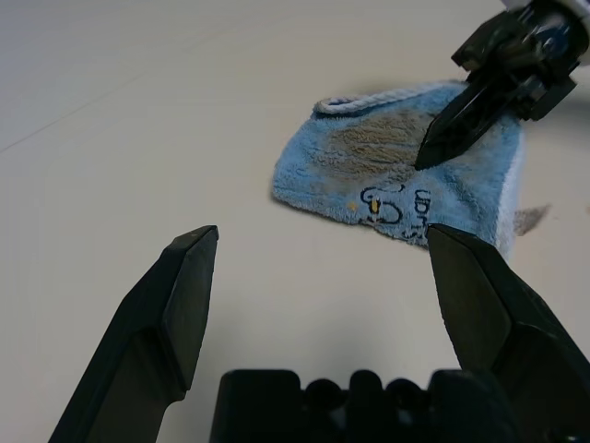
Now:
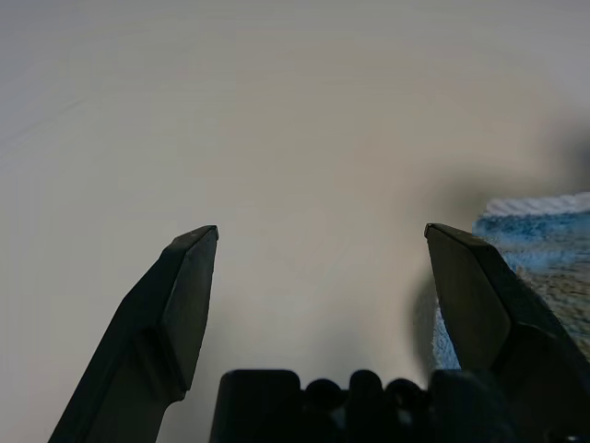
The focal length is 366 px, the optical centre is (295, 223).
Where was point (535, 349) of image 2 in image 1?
on the gripper
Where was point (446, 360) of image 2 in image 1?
hidden
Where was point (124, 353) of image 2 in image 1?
on the gripper
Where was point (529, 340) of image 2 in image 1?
on the gripper
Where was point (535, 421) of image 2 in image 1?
on the gripper
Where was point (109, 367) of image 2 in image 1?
on the gripper
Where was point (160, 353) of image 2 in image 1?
on the gripper
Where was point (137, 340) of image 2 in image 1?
on the gripper
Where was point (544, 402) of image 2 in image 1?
on the gripper
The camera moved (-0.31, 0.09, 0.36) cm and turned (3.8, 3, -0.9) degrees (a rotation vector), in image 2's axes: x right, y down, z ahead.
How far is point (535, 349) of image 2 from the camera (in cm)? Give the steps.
Match in image 1: it moves with the camera, so can't triangulate
Depth by eye ≈ 7.6 cm
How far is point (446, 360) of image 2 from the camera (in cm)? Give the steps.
Match in image 1: hidden, so can't triangulate
Depth by eye ≈ 20.3 cm
